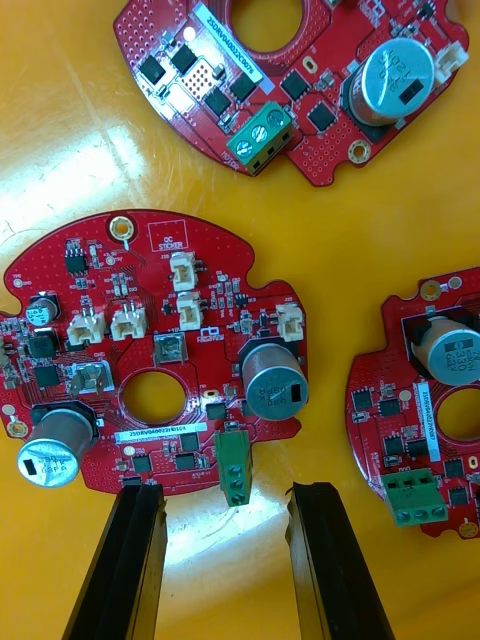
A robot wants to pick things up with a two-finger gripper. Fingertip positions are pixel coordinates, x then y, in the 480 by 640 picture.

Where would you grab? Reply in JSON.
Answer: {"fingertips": [[217, 95], [301, 188]]}

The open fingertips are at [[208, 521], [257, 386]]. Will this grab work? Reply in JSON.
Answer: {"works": false, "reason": "blocked"}

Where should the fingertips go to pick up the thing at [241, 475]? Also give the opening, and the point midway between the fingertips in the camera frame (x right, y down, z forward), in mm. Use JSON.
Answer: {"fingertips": [[180, 463], [283, 455]], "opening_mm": 32, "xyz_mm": [0, 46, 121]}

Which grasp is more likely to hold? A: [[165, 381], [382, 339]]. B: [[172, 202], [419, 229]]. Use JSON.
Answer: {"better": "A", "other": "misses"}

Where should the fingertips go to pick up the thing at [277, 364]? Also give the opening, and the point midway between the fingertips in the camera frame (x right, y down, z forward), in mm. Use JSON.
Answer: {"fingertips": [[201, 354], [338, 352]], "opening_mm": 38, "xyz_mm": [11, 12, 109]}

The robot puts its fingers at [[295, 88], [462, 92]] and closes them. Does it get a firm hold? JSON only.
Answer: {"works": true}

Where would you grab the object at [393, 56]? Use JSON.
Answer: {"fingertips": [[333, 31], [422, 156]]}

